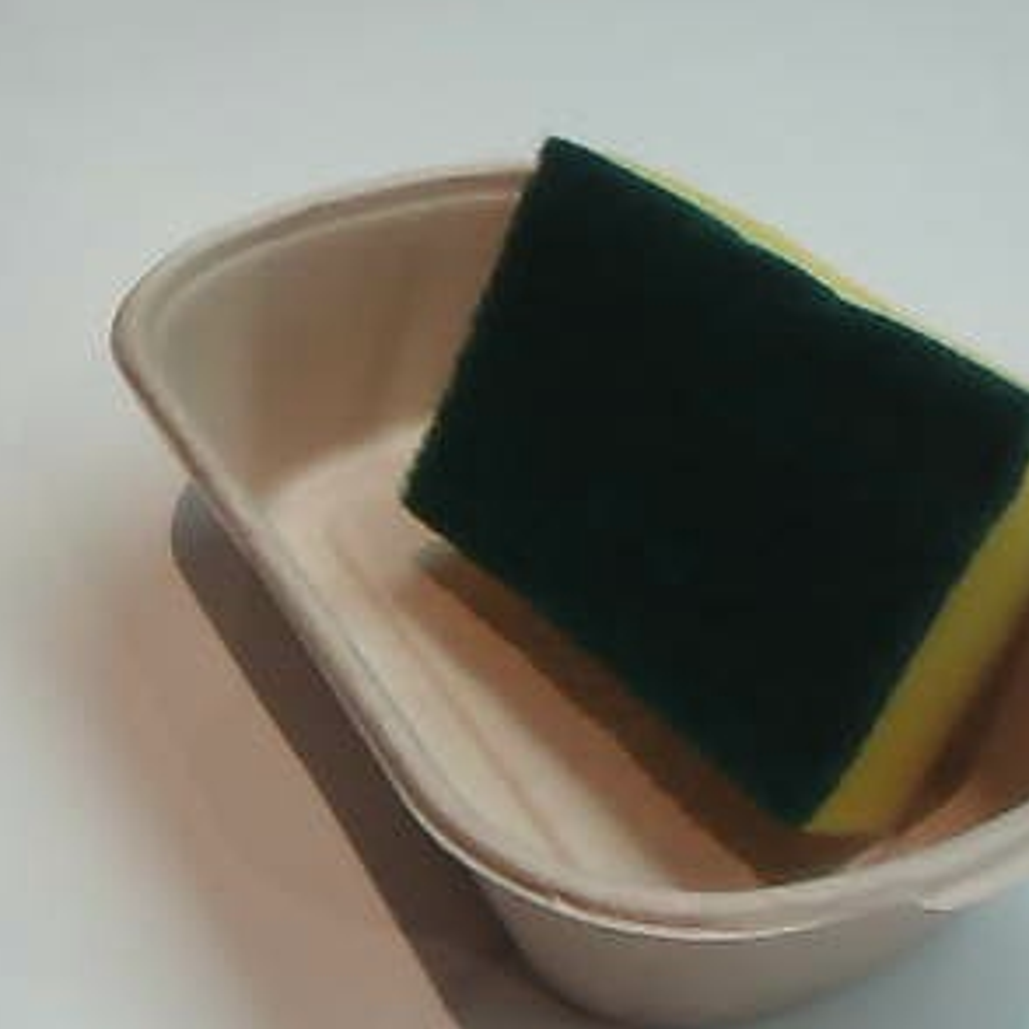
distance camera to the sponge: 9.4 inches
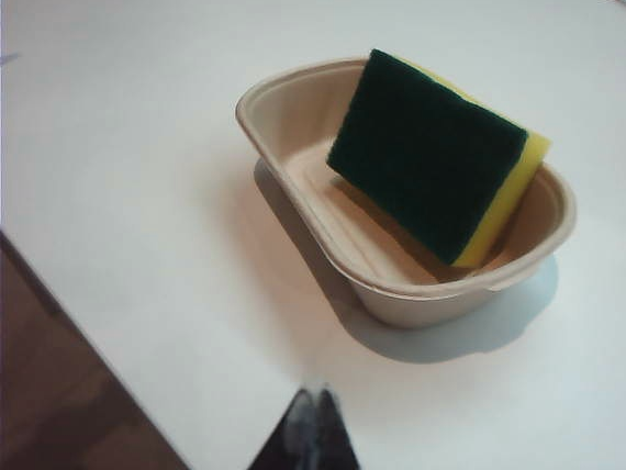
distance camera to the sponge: 9.4 inches
